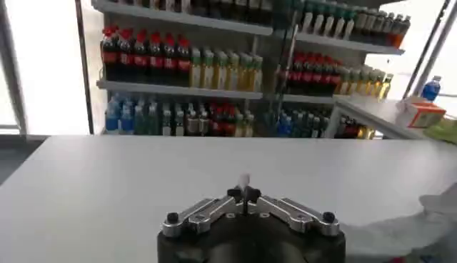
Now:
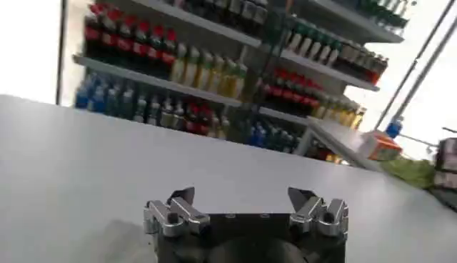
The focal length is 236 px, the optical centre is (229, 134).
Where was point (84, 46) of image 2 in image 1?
[104, 70]
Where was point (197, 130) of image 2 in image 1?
[224, 130]
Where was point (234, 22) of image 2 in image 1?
[242, 15]
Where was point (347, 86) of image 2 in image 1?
[367, 55]
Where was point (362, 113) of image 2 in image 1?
[388, 80]
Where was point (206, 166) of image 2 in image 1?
[257, 169]
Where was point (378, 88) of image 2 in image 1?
[403, 51]
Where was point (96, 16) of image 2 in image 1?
[110, 40]
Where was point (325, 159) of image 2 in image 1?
[356, 136]
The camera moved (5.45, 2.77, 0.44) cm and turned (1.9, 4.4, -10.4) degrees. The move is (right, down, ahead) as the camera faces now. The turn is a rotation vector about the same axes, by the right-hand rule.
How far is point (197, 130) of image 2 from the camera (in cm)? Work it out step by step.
Same point in image 1: (224, 130)
Lens distortion: small
Corrected for the turn = (224, 130) rotated by (-1.9, -4.4, 10.4) degrees = (206, 135)
Shift in x = 206 − 197 = 9 px, too small to triangulate
Depth ≈ 142.0 cm
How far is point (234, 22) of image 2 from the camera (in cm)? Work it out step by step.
Same point in image 1: (242, 15)
Lens distortion: small
Corrected for the turn = (242, 15) rotated by (-1.9, -4.4, 10.4) degrees = (244, 28)
Shift in x = 244 − 234 = 10 px
Pixels from centre = 244 − 229 = 15 px
Depth = (focal length × move right − pixels from centre × move ahead) / shift = (236 × 5.45 − 15 × 0.44) / 10 = (1286.2 − 6.6) / 10 = 1279.6 / 10 = 128.0 cm
